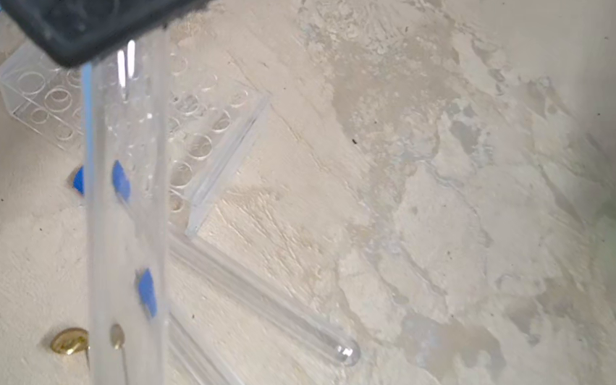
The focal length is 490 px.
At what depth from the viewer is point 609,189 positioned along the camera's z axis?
348 millimetres

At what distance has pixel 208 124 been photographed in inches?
11.39

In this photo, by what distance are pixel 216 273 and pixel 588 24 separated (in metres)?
0.320

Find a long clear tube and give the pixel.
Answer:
(124, 249)

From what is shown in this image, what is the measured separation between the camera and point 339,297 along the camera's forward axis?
265 mm

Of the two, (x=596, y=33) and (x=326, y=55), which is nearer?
(x=326, y=55)

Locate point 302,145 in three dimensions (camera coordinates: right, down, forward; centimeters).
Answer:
(-0.6, -2.6, 30.2)

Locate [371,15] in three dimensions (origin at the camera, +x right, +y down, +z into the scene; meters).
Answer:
(0.039, -0.116, 0.372)

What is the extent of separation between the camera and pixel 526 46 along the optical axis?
393 mm

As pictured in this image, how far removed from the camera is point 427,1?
39.3cm

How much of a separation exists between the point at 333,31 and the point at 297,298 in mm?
183

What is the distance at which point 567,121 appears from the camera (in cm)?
36.7

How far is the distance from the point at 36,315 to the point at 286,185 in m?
0.150

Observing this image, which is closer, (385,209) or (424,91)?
(385,209)

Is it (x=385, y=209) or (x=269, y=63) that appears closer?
(x=385, y=209)

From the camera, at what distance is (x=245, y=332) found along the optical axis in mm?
241

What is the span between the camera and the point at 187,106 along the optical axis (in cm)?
29.1

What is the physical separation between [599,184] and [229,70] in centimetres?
21.8
